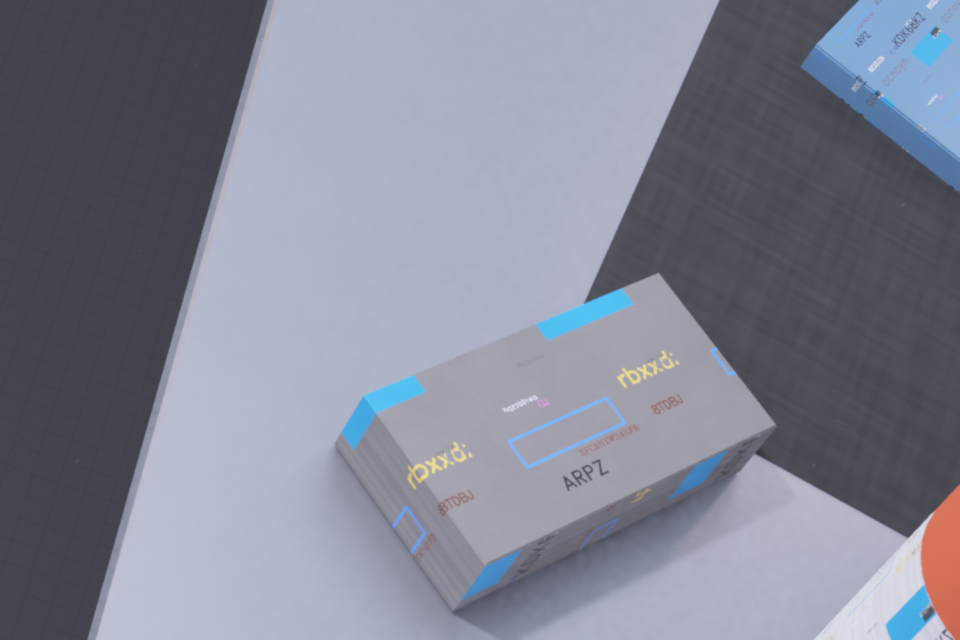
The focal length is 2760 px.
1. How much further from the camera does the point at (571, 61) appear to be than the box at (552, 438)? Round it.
0.19 metres
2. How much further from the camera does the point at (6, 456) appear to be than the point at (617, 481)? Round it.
0.90 metres
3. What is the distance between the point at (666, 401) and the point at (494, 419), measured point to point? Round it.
0.08 metres
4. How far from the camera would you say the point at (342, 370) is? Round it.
1.15 metres
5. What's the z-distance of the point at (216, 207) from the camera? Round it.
1.18 metres
